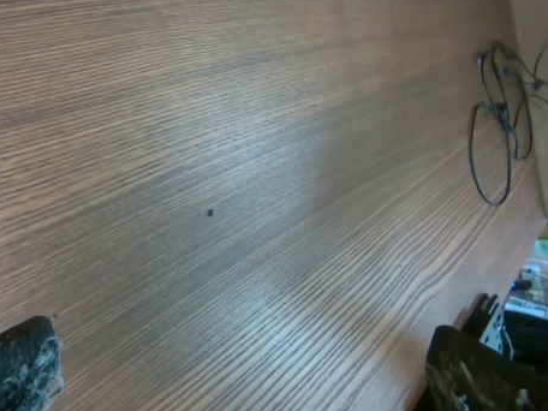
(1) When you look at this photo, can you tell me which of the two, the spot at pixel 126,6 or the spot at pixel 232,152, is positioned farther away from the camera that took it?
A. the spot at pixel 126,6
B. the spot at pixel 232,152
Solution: B. the spot at pixel 232,152
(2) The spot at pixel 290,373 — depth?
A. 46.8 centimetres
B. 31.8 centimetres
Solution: B. 31.8 centimetres
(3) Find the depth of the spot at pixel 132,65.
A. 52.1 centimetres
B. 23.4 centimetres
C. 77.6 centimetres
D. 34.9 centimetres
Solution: B. 23.4 centimetres
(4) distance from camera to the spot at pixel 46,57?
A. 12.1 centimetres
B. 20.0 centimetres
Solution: B. 20.0 centimetres
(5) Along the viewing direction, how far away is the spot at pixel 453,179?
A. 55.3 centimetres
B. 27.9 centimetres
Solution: A. 55.3 centimetres
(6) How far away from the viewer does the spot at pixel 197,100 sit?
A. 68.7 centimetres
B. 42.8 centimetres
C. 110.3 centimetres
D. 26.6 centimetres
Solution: D. 26.6 centimetres
